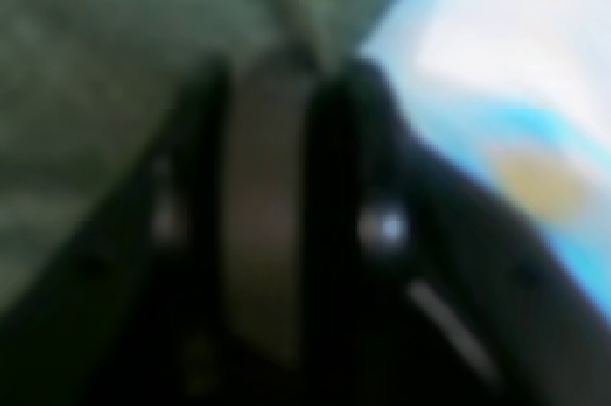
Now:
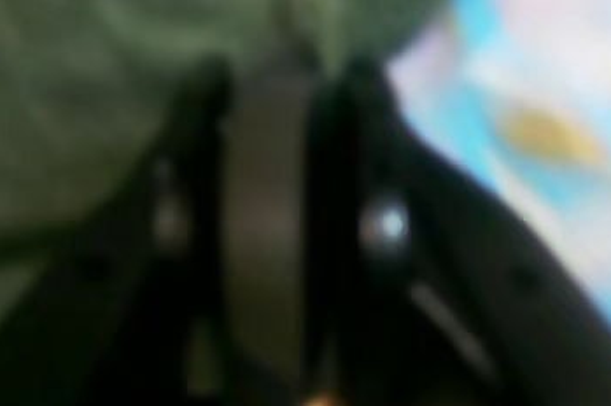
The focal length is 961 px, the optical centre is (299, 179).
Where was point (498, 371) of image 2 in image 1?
on the gripper
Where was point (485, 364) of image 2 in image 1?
on the gripper
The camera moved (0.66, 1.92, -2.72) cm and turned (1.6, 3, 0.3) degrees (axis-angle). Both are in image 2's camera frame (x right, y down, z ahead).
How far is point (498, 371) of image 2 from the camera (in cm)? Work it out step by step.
Same point in image 1: it moves with the camera, so can't triangulate
Depth ≈ 7.3 cm
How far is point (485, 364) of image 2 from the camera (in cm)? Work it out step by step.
Same point in image 1: it moves with the camera, so can't triangulate
Depth ≈ 7.5 cm
